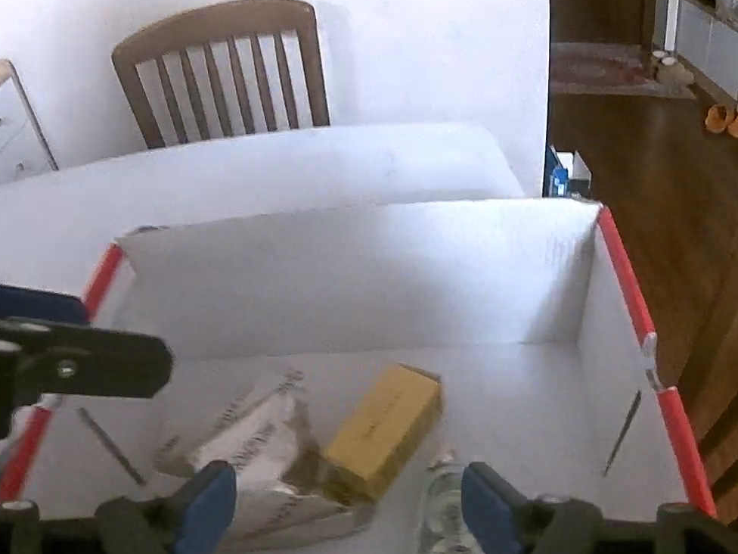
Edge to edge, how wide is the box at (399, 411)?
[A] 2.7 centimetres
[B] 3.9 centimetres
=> [B] 3.9 centimetres
